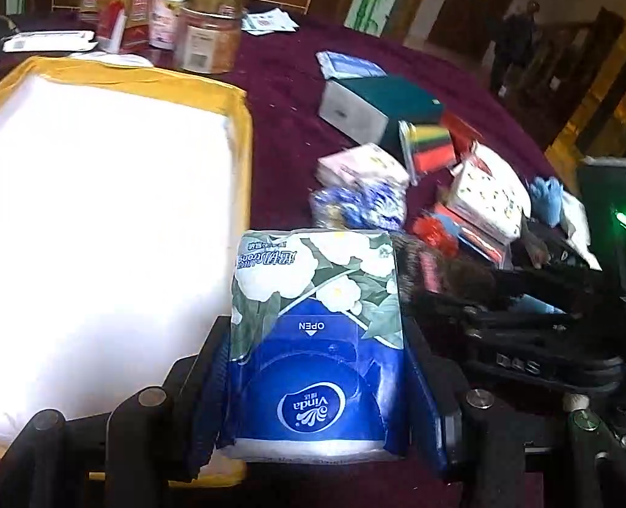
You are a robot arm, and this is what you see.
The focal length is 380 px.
(1) Camera-to-spot at column 212, row 226 range, in inches?
Solution: 10.1 inches
(2) Assess if the spot at column 30, row 239 is at a larger distance from the camera than the spot at column 266, row 186.
Solution: no
(3) The spot at column 567, row 100 — depth, in inches?
Solution: 105.8 inches
